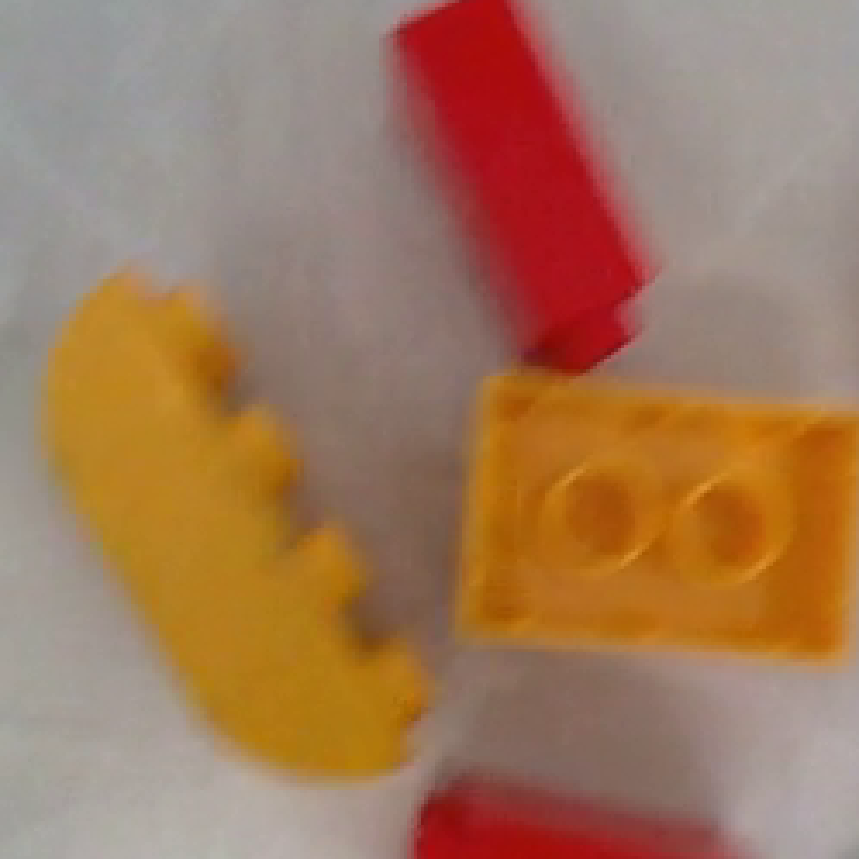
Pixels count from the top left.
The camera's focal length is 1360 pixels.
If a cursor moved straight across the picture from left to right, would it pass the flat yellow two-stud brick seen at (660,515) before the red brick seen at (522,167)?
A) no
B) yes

A)

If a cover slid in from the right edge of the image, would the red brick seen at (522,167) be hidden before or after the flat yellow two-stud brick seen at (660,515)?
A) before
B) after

B)

